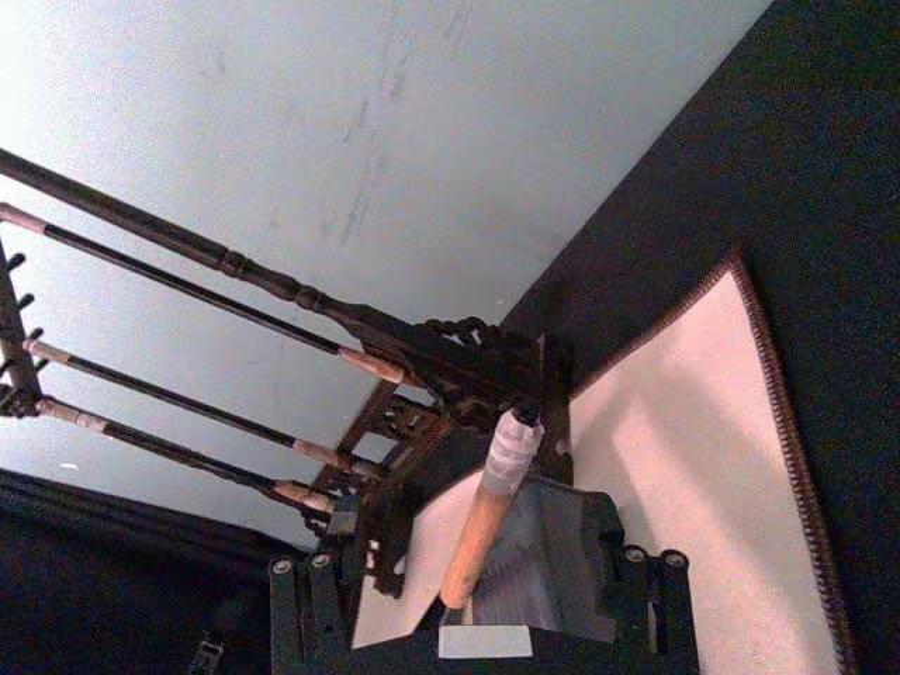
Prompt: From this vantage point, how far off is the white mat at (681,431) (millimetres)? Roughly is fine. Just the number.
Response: 227

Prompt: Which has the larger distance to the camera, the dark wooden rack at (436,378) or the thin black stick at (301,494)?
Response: thin black stick

